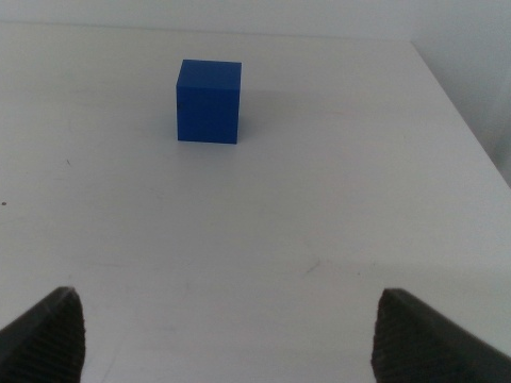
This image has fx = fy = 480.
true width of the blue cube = 5.0 cm.
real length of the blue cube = 7.2 cm.
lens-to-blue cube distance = 38.6 cm.
